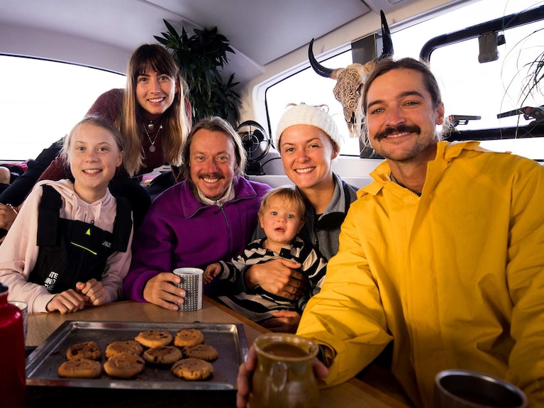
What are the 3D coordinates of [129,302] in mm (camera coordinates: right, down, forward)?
(-528, 365, 1554)

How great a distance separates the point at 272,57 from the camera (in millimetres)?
5193

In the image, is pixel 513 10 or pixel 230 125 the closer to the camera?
pixel 230 125

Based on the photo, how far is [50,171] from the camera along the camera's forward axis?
7.73 ft

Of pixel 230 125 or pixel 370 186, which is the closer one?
pixel 370 186

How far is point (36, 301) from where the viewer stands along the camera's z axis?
56.1 inches

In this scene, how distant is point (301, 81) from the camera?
17.8 feet

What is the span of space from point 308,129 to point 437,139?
0.63 metres

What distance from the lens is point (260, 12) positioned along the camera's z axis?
449cm

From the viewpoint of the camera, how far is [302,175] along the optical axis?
6.74ft

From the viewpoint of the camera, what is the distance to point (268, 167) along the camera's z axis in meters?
5.70

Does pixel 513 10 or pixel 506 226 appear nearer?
pixel 506 226

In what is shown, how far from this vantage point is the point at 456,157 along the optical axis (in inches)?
54.4

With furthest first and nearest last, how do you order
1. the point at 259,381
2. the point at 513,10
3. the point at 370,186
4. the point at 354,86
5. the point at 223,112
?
the point at 223,112 → the point at 354,86 → the point at 513,10 → the point at 370,186 → the point at 259,381

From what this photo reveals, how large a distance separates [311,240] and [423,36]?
2470 mm

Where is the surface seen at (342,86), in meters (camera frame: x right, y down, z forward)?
(0.61, -1.01, 3.67)

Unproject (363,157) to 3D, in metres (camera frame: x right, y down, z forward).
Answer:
(0.93, -0.47, 4.31)

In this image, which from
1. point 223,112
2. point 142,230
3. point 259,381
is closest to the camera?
point 259,381

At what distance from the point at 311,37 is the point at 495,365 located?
3.97 meters

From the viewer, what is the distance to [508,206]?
1.24m

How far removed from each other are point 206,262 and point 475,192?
4.21 ft

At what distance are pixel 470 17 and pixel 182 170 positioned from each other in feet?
8.13

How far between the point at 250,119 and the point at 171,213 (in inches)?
168
